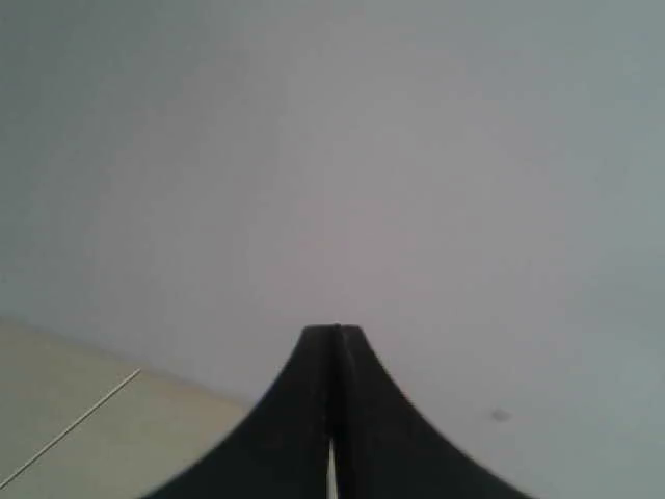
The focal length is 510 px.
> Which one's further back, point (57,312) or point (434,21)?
Point (57,312)
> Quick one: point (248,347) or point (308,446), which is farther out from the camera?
Point (248,347)
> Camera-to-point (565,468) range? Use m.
0.692 m
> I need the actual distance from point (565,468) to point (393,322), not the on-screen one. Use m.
0.299 m
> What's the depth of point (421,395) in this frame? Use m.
0.715 m
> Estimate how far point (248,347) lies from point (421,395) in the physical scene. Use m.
0.258 m
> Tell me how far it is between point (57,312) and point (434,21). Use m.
0.709 m
